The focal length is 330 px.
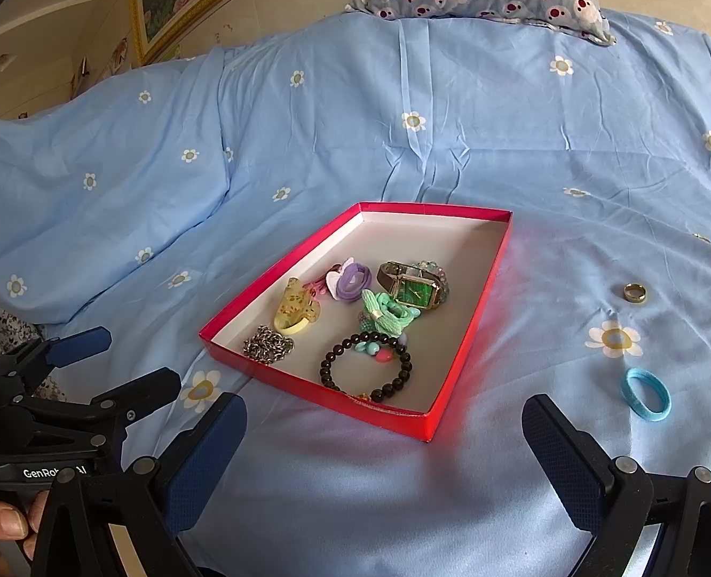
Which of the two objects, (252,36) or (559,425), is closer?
(559,425)

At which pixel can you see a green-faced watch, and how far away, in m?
(413,288), 0.263 m

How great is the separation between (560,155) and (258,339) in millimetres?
537

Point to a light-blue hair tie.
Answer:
[647, 392]

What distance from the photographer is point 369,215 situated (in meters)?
0.450

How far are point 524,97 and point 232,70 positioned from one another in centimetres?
82.6

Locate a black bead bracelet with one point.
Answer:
(365,368)

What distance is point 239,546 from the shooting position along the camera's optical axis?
12.4 centimetres

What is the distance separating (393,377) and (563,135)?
0.525 metres

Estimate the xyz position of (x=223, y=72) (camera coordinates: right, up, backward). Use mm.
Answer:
(-433, 684, -818)

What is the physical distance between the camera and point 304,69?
651 mm

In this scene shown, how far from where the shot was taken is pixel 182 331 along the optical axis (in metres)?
0.345

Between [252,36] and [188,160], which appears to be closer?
[188,160]

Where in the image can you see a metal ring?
(633,292)

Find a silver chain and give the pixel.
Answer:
(269,344)

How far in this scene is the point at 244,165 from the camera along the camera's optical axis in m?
0.812

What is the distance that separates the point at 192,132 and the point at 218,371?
82.5 cm

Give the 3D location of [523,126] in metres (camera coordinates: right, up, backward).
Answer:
(0.296, 0.297, -0.485)

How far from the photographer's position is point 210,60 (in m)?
0.825

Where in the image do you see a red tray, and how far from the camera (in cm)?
(429, 325), 25.3 cm

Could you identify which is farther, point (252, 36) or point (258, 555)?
point (252, 36)

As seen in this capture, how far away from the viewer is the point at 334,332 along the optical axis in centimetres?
27.6

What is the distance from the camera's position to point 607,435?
121 millimetres
